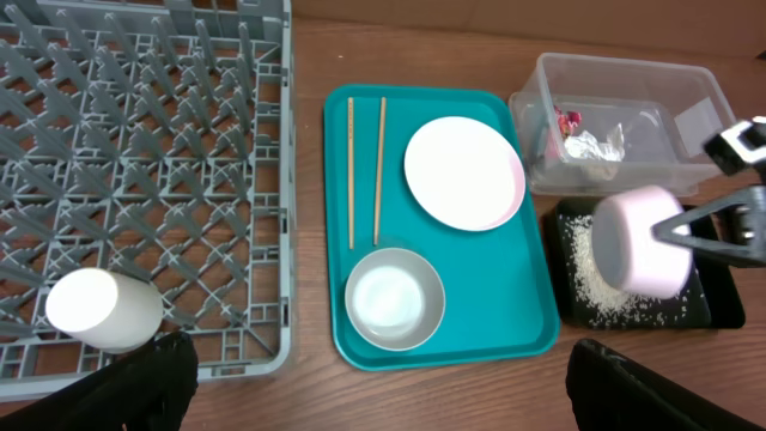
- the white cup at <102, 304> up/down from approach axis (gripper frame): 144 mm down
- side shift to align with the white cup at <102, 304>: 245 mm left
